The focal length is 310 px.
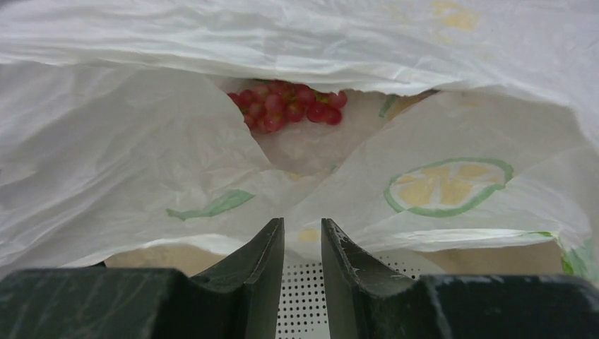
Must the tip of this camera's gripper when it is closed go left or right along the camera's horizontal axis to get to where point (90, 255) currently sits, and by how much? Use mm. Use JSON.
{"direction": "left", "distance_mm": 110}

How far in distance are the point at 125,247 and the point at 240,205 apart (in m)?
0.065

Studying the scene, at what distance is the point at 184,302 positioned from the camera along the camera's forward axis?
33 millimetres

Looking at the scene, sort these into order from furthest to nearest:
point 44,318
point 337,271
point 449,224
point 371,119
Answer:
point 371,119 → point 449,224 → point 337,271 → point 44,318

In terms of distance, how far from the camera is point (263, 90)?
30.5cm

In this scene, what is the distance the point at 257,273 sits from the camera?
3.14 inches

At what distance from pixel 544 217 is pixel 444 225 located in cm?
4.9

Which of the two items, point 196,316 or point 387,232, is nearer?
point 196,316

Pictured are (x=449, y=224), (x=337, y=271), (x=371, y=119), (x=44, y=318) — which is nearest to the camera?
(x=44, y=318)

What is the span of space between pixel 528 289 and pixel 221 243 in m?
0.153

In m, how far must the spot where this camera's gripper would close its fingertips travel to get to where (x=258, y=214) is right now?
0.038

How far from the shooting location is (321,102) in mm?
306

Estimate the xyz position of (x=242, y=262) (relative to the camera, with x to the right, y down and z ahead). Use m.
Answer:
(-0.018, 0.026, 0.089)

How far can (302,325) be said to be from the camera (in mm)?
201

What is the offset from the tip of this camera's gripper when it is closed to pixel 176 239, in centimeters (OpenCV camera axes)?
(-6.9, 1.0, 1.9)

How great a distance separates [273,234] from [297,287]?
0.364 ft

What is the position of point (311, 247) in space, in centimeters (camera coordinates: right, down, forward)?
(0.3, 3.8, 16.0)

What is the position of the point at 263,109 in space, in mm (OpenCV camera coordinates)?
(-41, -64, 301)

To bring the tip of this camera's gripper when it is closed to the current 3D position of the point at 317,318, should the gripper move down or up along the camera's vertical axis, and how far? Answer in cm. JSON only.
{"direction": "down", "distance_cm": 6.9}

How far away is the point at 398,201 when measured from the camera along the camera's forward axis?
16.6 cm

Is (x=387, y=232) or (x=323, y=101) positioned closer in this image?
(x=387, y=232)

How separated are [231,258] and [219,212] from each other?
0.284 feet

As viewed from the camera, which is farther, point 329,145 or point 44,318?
point 329,145

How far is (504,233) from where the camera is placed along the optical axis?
0.151 m

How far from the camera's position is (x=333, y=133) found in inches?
12.24

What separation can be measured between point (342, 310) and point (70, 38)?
119 millimetres

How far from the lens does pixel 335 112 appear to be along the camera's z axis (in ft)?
1.006
